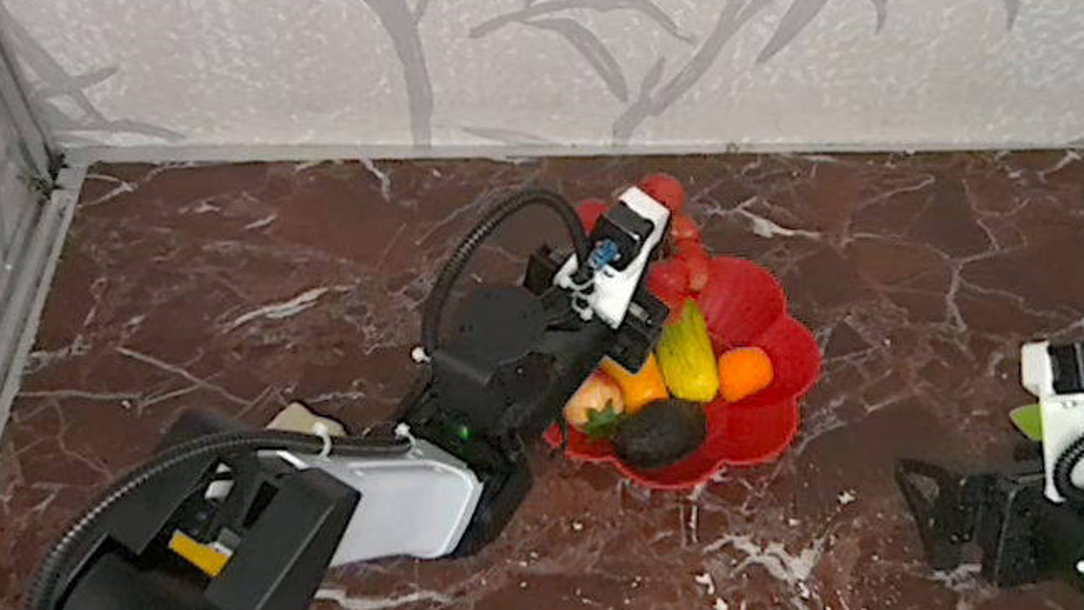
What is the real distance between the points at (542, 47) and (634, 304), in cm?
44.7
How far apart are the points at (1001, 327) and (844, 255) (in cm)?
15.4
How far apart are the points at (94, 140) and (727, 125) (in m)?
0.652
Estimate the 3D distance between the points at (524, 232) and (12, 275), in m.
0.503
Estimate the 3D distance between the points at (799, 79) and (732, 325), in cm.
28.7
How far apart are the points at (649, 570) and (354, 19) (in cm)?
57.5
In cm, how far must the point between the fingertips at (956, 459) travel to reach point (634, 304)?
23.4
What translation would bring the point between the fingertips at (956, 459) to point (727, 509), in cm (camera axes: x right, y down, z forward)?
-12.6, 7.0, 18.8
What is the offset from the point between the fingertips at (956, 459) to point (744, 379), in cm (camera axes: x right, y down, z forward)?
-10.8, -3.2, 21.7
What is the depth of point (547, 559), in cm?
96.3
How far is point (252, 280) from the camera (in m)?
1.139
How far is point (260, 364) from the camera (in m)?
1.080
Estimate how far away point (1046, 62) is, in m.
1.209
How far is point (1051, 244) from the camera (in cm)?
118.0
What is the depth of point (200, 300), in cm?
112.8
